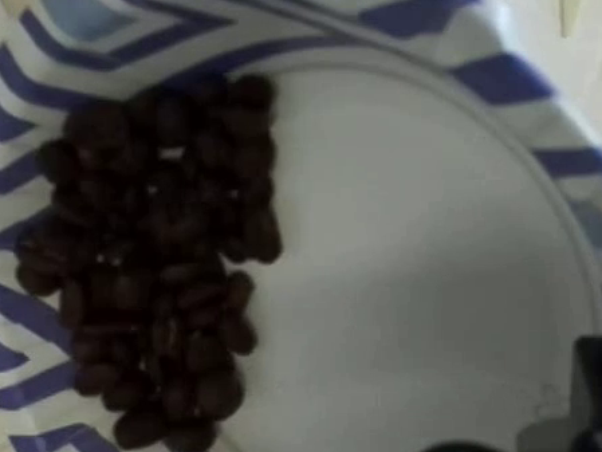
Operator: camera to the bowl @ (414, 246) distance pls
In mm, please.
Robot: 188 mm
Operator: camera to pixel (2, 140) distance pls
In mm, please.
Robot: 185 mm
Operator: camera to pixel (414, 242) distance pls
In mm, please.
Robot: 188 mm
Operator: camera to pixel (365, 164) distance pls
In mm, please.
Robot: 185 mm
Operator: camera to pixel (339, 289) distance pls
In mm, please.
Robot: 202 mm
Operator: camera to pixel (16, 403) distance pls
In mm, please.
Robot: 207 mm
